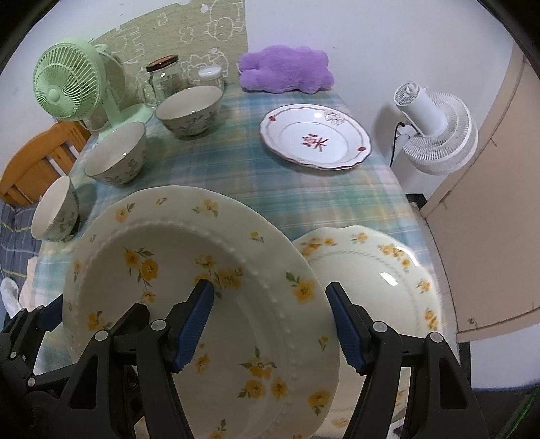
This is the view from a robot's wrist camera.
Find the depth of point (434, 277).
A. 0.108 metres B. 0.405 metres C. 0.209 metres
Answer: C.
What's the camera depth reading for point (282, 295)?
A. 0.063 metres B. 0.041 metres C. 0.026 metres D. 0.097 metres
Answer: D.
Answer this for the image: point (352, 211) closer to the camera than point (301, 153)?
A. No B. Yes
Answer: B.
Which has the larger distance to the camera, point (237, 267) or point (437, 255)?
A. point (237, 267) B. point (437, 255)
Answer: B.
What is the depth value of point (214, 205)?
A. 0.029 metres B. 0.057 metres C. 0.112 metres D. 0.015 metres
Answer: C.
